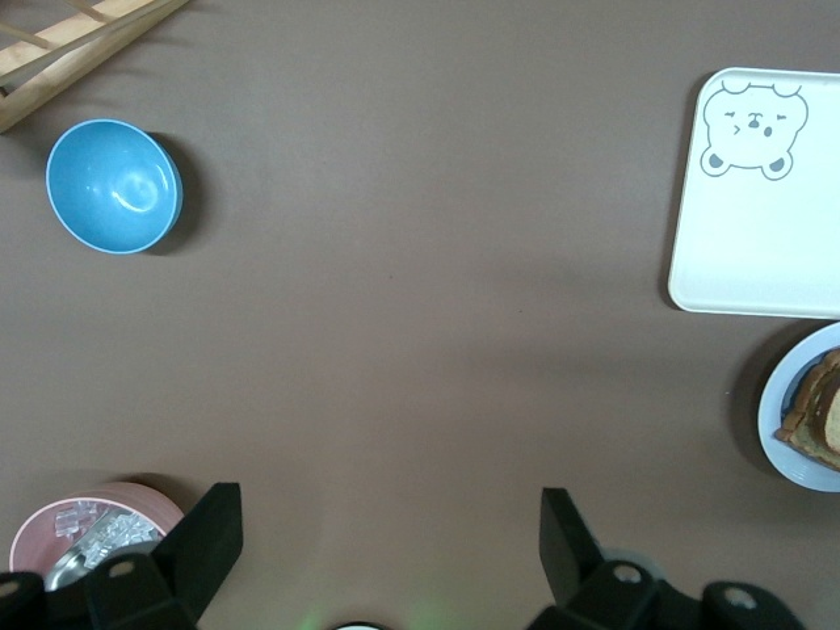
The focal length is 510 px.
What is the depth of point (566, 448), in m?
0.639
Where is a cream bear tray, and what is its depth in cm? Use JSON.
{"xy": [760, 198], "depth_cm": 57.7}
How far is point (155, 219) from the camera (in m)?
0.563
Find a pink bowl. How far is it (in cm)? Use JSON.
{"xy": [80, 525], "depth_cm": 61.3}
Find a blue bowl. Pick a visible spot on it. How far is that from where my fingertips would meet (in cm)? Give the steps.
Where the fingertips would meet: pixel (392, 513), depth ≈ 16.4 cm
Blue bowl: pixel (114, 188), depth ≈ 55.8 cm
Ahead = object depth - fingertip depth = 55.8 - 16.4 = 39.4 cm
Right of the fingertips ≈ -33.2 cm
Down from the fingertips ≈ -20.9 cm
Distance = sqrt(ahead^2 + right^2 + down^2) = sqrt(39.4^2 + (-33.2)^2 + (-20.9)^2) = 55.6 cm
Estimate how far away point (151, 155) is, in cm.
54.0
